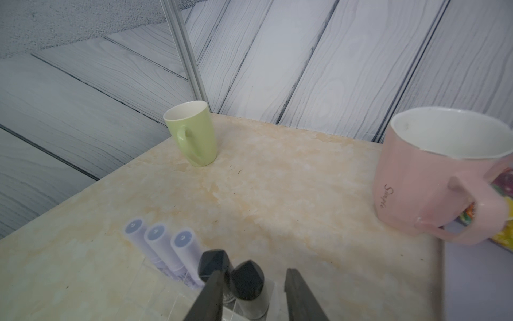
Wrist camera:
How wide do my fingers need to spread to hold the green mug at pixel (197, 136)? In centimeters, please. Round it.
It measures about 7cm.
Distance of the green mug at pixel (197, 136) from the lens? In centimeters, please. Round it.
The depth is 31cm.
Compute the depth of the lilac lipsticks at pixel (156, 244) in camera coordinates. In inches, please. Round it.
It's 5in away.
